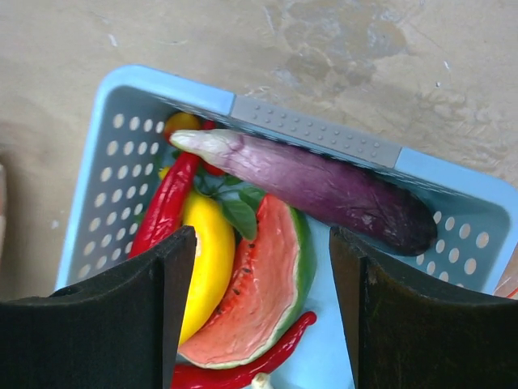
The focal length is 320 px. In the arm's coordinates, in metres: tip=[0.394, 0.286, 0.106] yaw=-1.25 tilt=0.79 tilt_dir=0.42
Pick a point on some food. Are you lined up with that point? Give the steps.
Food: pixel (337, 192)
Going straight down, the gripper lands at: (272, 211)
Gap right in the picture ~ 0.040 m
Gap up in the picture ~ 0.014 m
Picture right, in the arm's axes = (cos(yaw), sin(yaw)) = (cos(-1.25), sin(-1.25)) = (0.315, -0.949)
Picture up, in the arm's axes = (-sin(yaw), cos(yaw)) = (0.949, 0.315)
Move = gap right * picture right + gap up * picture up = 0.040 * (0.315, -0.949) + 0.014 * (0.949, 0.315) = (0.026, -0.034) m
Goal = tip + move = (0.394, 0.286) + (0.026, -0.034) = (0.420, 0.252) m
Distance to move = sqrt(0.026**2 + (-0.034)**2) = 0.043 m
Lined up (within 0.02 m)? 0.043 >= 0.02, so no
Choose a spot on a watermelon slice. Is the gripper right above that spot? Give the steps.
Watermelon slice: pixel (265, 296)
Going straight down, the gripper lands at: (272, 211)
Gap right in the picture ~ -0.005 m
Gap up in the picture ~ -0.055 m
Picture right, in the arm's axes = (cos(yaw), sin(yaw)) = (cos(-1.25), sin(-1.25)) = (0.315, -0.949)
Picture up, in the arm's axes = (-sin(yaw), cos(yaw)) = (0.949, 0.315)
Move = gap right * picture right + gap up * picture up = -0.005 * (0.315, -0.949) + (-0.055) * (0.949, 0.315) = (-0.054, -0.013) m
Goal = tip + move = (0.394, 0.286) + (-0.054, -0.013) = (0.340, 0.273) m
Distance to move = sqrt((-0.054)**2 + (-0.013)**2) = 0.056 m
Lined up (within 0.02 m)? 0.056 >= 0.02, so no
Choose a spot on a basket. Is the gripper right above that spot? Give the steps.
Basket: pixel (472, 242)
Going straight down, the gripper lands at: (272, 211)
Gap right in the picture ~ 0.108 m
Gap up in the picture ~ -0.011 m
Picture right, in the arm's axes = (cos(yaw), sin(yaw)) = (cos(-1.25), sin(-1.25)) = (0.315, -0.949)
Picture up, in the arm's axes = (-sin(yaw), cos(yaw)) = (0.949, 0.315)
Move = gap right * picture right + gap up * picture up = 0.108 * (0.315, -0.949) + (-0.011) * (0.949, 0.315) = (0.024, -0.106) m
Goal = tip + move = (0.394, 0.286) + (0.024, -0.106) = (0.418, 0.180) m
Distance to move = sqrt(0.024**2 + (-0.106)**2) = 0.109 m
Lined up (within 0.02 m)? 0.109 >= 0.02, so no
